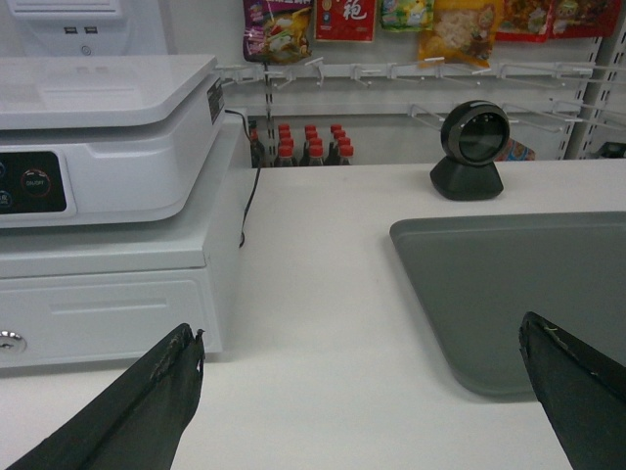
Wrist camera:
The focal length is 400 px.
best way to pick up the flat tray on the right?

Grip it by its raised rim and keep it level while lifting.

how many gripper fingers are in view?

Two gripper fingers are in view.

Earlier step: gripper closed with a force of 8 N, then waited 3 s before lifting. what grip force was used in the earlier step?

8 N

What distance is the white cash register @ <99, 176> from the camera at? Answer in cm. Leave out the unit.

23.9

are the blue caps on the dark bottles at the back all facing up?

The caps on those bottles are red, not blue, and they do face up.

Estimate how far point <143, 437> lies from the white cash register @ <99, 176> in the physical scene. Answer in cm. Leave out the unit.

20.8

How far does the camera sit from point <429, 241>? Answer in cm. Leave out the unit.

47.7

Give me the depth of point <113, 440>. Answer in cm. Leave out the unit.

6.5

